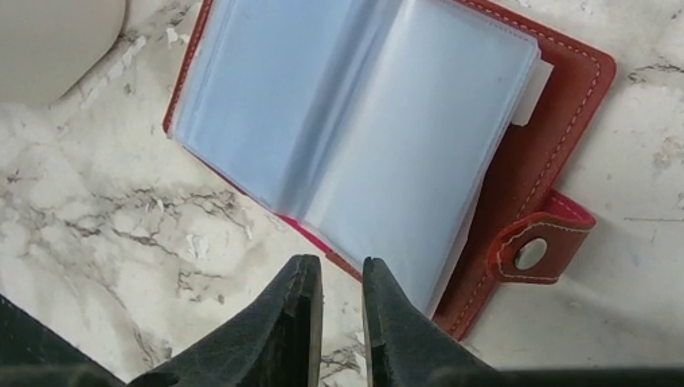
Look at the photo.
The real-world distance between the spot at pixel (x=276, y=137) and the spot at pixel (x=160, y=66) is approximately 86 millimetres.
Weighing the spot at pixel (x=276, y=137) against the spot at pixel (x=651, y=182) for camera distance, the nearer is the spot at pixel (x=651, y=182).
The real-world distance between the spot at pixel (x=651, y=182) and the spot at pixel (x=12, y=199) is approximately 334 millimetres.
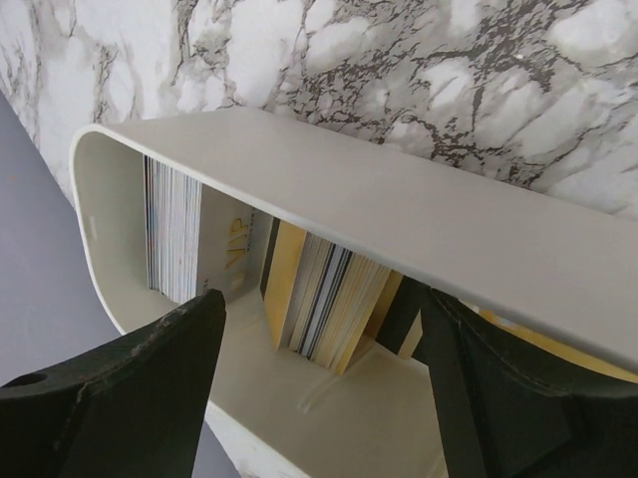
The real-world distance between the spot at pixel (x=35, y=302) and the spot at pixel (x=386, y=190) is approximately 370 millimetres.
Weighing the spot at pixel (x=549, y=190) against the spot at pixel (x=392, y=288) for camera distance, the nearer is the spot at pixel (x=549, y=190).
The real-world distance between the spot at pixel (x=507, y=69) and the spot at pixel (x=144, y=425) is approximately 144 millimetres.
